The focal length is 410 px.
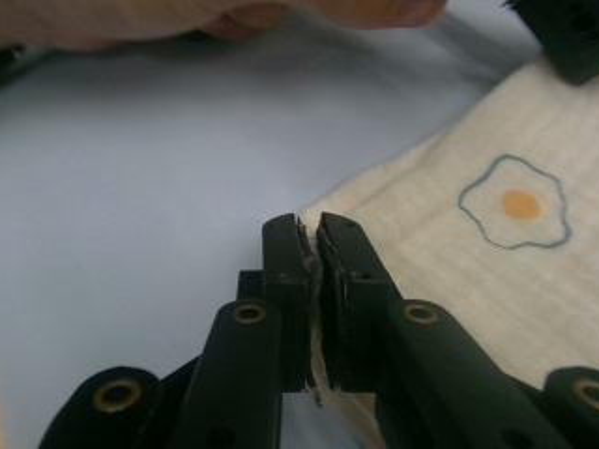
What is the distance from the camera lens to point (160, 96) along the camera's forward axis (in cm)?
15.5

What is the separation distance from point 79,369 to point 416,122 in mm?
142

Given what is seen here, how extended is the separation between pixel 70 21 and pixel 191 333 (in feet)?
0.344

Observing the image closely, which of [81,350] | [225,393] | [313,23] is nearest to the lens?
[225,393]

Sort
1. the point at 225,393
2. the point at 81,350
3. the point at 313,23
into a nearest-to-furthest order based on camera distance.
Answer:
the point at 225,393 < the point at 81,350 < the point at 313,23

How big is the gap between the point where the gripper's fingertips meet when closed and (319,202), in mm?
22

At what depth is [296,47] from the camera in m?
0.164

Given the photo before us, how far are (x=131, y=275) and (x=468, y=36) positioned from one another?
156 mm

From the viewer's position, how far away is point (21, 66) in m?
0.160

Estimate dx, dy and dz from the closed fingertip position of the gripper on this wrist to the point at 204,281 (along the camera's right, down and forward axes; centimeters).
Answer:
(-3.1, 1.0, 1.4)

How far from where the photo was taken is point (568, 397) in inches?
2.33

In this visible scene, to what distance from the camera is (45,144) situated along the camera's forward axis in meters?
0.147

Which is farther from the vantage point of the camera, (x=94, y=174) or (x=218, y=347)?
(x=94, y=174)

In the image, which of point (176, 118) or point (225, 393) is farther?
point (176, 118)

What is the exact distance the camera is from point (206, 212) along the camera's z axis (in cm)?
13.7

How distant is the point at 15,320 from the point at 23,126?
76 mm

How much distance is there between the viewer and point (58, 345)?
4.67 inches

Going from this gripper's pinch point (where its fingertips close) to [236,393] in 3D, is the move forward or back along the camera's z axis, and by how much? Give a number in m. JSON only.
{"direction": "back", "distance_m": 0.058}

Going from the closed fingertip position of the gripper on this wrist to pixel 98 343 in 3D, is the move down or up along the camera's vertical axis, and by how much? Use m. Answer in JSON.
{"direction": "down", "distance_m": 0.028}

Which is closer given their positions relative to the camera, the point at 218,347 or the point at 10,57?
the point at 218,347

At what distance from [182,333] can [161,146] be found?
6.9 cm

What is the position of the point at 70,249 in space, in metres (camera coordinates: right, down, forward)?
(-0.077, 0.008, 0.131)

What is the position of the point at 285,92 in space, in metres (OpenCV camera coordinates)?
(-0.006, -0.051, 0.157)

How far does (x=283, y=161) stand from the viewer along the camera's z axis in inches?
5.76

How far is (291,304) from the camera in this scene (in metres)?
0.082

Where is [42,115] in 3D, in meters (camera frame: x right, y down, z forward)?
(-0.101, -0.043, 0.152)

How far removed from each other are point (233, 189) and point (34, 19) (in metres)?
0.083
